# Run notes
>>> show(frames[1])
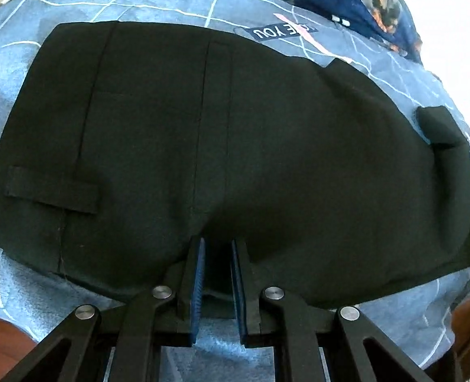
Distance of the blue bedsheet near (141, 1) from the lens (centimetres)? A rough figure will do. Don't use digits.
twenty-two centimetres

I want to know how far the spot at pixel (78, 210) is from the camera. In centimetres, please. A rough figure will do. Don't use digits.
ten centimetres

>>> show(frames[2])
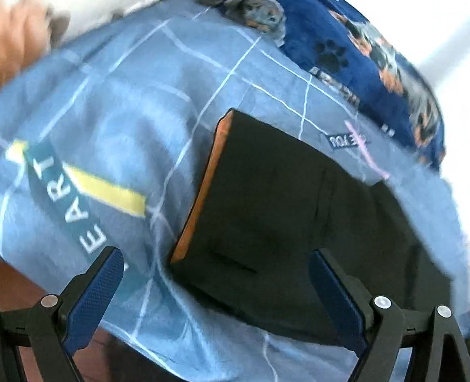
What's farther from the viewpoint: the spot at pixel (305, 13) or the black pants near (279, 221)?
the spot at pixel (305, 13)

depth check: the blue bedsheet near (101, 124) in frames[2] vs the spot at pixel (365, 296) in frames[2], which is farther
the blue bedsheet near (101, 124) in frames[2]

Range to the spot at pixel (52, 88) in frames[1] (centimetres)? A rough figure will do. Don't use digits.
ten centimetres

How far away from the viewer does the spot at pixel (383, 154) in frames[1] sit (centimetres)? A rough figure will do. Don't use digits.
nineteen centimetres

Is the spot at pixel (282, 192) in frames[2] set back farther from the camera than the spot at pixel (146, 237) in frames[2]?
yep

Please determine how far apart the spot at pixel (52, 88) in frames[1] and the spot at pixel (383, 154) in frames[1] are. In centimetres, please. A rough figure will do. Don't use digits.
twenty-five centimetres

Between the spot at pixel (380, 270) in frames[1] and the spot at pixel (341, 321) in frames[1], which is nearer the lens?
the spot at pixel (341, 321) in frames[1]

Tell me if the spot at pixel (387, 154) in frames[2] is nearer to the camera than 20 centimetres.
nope

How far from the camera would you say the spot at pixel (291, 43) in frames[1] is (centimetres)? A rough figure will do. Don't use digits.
twenty-seven centimetres

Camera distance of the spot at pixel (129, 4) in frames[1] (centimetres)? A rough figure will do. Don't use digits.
twenty-one centimetres

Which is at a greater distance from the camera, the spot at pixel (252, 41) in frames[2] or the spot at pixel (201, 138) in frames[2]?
the spot at pixel (252, 41) in frames[2]

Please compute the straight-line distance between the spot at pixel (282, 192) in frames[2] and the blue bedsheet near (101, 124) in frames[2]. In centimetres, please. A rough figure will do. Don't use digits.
seventeen centimetres

